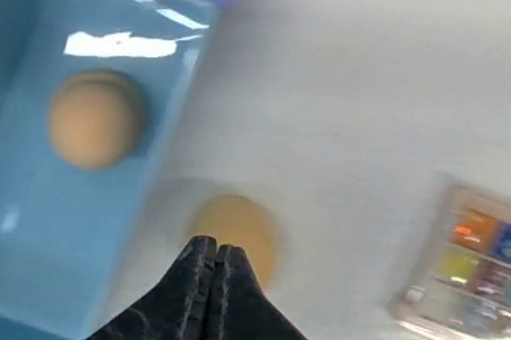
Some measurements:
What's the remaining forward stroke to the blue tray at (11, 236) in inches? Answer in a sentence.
In the gripper's forward direction, the gap from the tips to the blue tray at (11, 236) measures 2.9 inches.
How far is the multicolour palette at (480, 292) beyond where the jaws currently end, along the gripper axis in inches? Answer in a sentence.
Along the tool axis, the multicolour palette at (480, 292) sits beyond the tool tip by 2.5 inches.
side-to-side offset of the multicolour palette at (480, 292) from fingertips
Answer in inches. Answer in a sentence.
Laterally, the multicolour palette at (480, 292) lies away from the gripper tips by 4.7 inches right.
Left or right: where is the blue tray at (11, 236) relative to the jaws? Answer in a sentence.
To line up with the blue tray at (11, 236), the gripper must shift left.
